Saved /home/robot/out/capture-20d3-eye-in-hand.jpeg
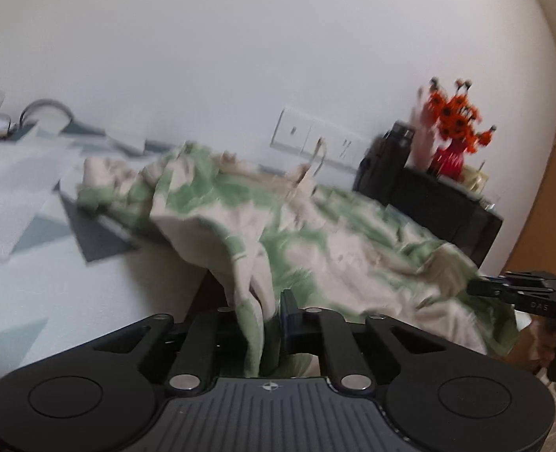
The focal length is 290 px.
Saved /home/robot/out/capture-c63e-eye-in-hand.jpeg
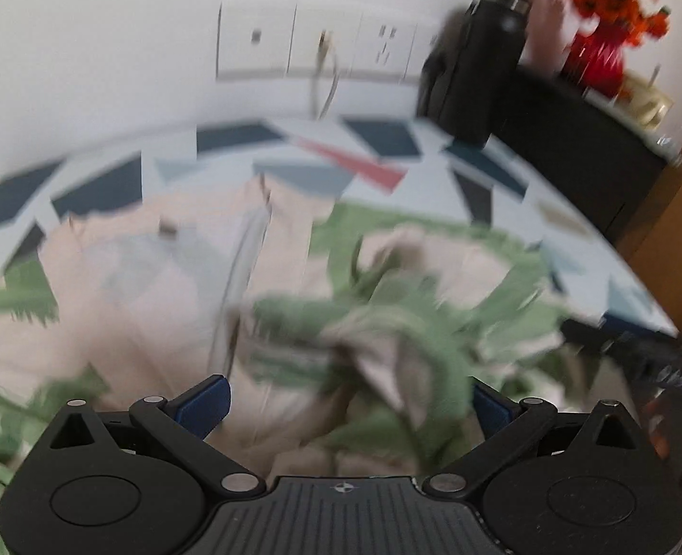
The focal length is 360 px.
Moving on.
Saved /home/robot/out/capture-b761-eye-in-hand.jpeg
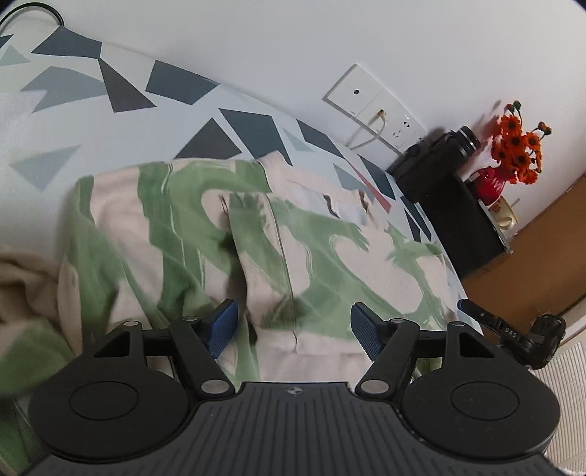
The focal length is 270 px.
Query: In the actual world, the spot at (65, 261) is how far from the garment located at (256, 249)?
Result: about 12.9 cm
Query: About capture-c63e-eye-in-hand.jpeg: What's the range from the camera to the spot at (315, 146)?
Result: about 36.8 cm
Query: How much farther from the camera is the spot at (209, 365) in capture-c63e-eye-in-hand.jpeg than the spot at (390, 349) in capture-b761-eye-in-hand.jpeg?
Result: 10.0 cm
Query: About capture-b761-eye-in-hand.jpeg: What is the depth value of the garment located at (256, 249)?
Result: about 19.4 cm
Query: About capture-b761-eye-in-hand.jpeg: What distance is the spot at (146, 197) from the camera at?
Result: about 17.1 cm
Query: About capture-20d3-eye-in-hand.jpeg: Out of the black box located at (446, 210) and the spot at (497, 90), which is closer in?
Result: the black box located at (446, 210)
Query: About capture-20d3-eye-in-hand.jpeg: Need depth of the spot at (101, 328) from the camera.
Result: about 13.4 cm
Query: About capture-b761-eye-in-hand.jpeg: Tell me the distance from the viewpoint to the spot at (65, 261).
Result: about 9.7 cm
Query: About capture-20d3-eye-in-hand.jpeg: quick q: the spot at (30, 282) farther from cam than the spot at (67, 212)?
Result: no
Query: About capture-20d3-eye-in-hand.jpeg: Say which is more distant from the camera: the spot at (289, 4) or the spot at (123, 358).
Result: the spot at (289, 4)
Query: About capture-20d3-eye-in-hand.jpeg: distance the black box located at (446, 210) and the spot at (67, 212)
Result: about 80.1 cm
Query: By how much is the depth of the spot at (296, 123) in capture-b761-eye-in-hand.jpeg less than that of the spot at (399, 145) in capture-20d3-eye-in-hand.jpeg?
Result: 27.0 cm
